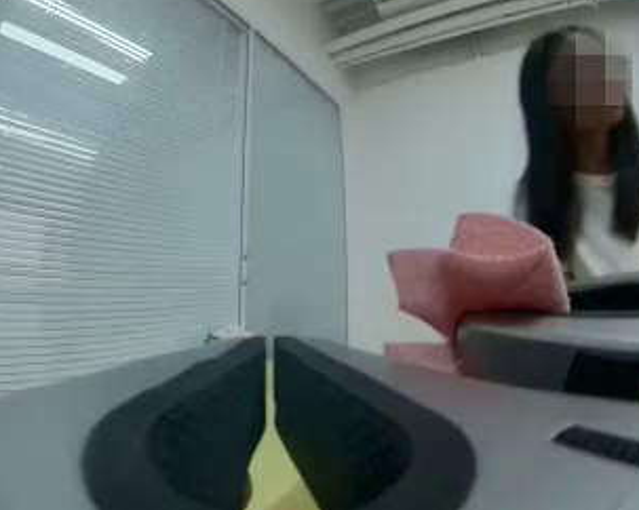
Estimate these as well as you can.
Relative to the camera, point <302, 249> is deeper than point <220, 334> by 52 cm.
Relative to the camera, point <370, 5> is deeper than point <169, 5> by 105 cm.
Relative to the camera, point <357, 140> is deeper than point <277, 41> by 71 cm.
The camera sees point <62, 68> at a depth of 59 cm.
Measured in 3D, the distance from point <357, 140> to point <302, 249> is 101 cm.
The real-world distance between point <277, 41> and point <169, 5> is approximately 72 cm.
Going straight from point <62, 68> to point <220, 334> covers 101 cm.
